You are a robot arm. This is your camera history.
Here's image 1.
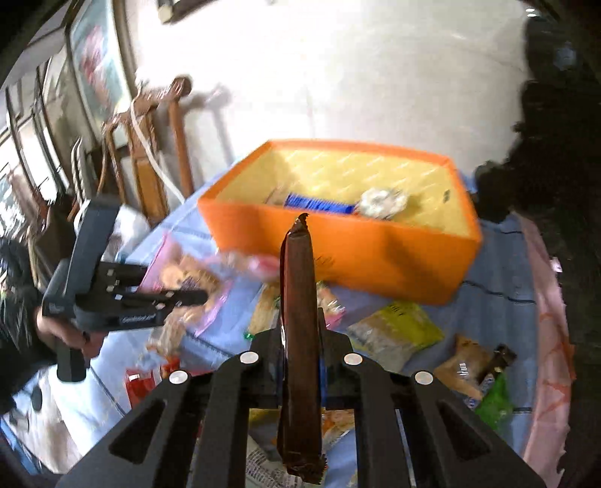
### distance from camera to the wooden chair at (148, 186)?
68.7 cm

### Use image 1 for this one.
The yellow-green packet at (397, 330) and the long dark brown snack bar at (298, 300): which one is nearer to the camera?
the long dark brown snack bar

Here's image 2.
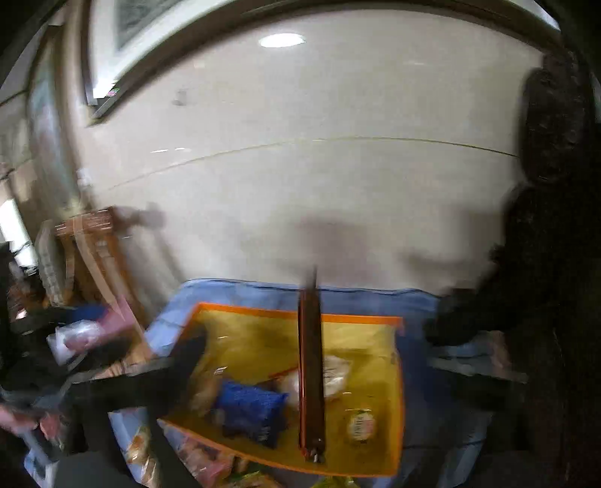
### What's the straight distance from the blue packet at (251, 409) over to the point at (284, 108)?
42.5 cm

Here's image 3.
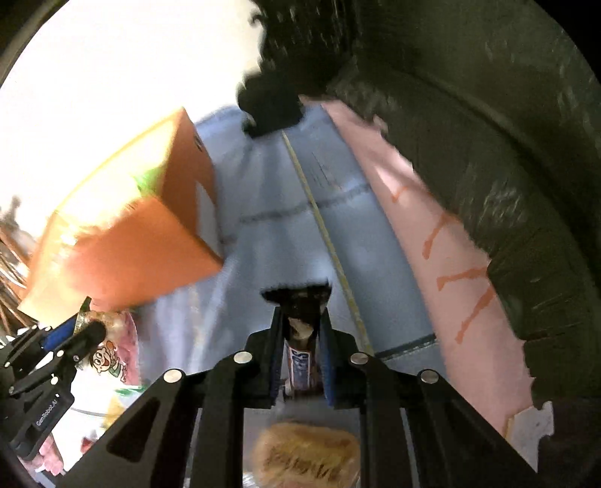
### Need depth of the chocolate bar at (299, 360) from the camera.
11.3 cm

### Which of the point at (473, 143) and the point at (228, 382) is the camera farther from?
the point at (473, 143)

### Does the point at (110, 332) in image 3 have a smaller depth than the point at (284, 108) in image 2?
yes

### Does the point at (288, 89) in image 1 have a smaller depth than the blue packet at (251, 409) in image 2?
no

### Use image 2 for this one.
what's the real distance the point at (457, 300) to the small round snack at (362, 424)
23.1 cm

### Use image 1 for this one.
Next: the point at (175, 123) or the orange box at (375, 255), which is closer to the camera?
the orange box at (375, 255)

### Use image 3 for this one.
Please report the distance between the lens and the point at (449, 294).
17.2 cm

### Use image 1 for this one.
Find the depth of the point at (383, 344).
21.5 cm

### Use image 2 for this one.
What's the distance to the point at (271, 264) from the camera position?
48.1 cm

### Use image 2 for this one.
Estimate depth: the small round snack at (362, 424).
24.6 cm

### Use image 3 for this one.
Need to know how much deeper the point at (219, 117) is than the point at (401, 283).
18.6 cm

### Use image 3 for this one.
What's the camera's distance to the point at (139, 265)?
18.1 cm

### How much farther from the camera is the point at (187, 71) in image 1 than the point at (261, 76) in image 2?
21.6 cm

